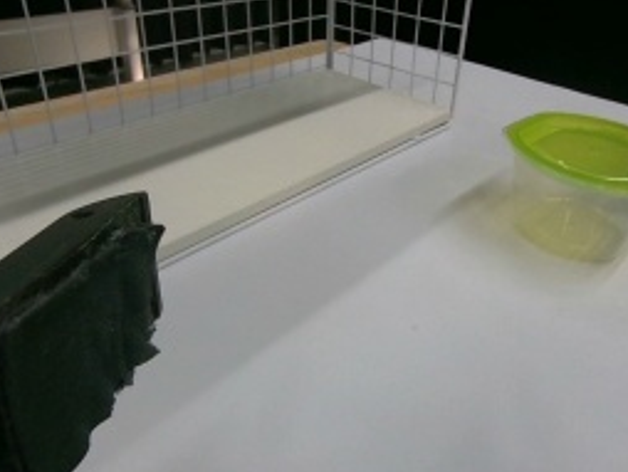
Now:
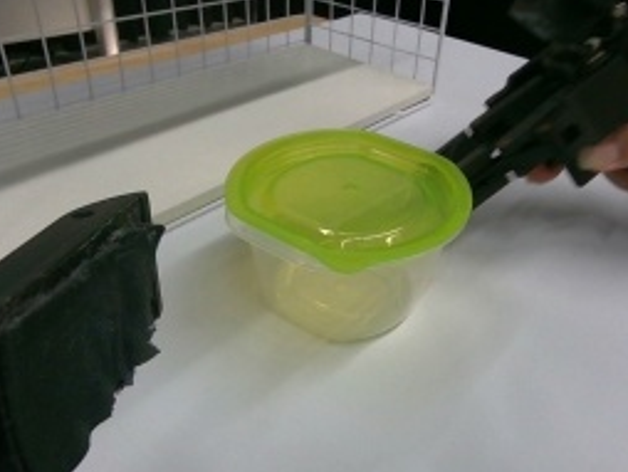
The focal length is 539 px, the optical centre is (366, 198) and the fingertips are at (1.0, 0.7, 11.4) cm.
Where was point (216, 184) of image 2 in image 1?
[243, 205]
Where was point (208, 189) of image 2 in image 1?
[234, 210]
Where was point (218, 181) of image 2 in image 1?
[245, 203]
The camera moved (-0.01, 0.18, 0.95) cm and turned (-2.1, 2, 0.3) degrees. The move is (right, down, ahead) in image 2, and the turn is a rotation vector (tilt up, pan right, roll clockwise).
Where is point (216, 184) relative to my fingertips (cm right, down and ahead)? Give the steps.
Match in image 1: (243, 205)
Lens distortion: small
With the camera's turn undone = (243, 205) rotated by (2.1, -2, -0.3) degrees = (223, 186)
Disparity in x = 223 - 216 = 7 px, too small to triangulate
Depth by eye ≈ 31.6 cm
Right of the camera = (x - centre x) · depth / focal length = (216 - 366) · 31.6 / 539 = -8.8 cm
Down from the camera = (y - centre y) · depth / focal length = (184 - 198) · 31.6 / 539 = -0.8 cm
From the fingertips = (right, down, depth) - fingertips = (-8.8, -0.8, 31.6) - (1.0, 0.7, 11.4) = (-9.8, -1.5, 20.2) cm
Would the fingertips close on that exact spot? no
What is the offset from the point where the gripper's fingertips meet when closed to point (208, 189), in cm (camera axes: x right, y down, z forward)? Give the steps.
Match in image 1: (234, 210)
Lens distortion: small
With the camera's turn undone = (234, 210) rotated by (2.1, -2, -0.3) degrees = (214, 191)
Disparity in x = 214 - 208 = 6 px, too small to triangulate
Depth by eye ≈ 31.0 cm
Right of the camera = (x - centre x) · depth / focal length = (208 - 366) · 31.0 / 539 = -9.1 cm
Down from the camera = (y - centre y) · depth / focal length = (189 - 198) · 31.0 / 539 = -0.5 cm
From the fingertips = (right, down, depth) - fingertips = (-9.1, -0.5, 31.0) - (1.0, 0.7, 11.4) = (-10.1, -1.2, 19.6) cm
Would the fingertips close on that exact spot? no
